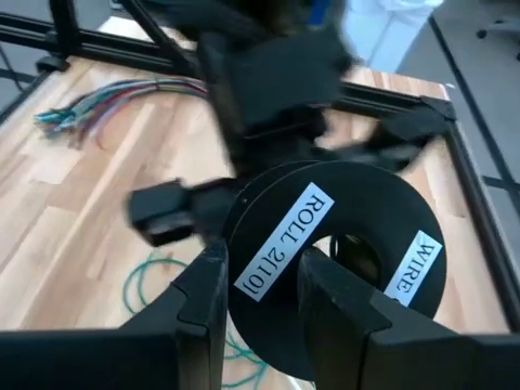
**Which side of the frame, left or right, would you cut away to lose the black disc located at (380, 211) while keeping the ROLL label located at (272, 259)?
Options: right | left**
right

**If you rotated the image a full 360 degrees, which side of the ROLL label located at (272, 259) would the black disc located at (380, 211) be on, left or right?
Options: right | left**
right

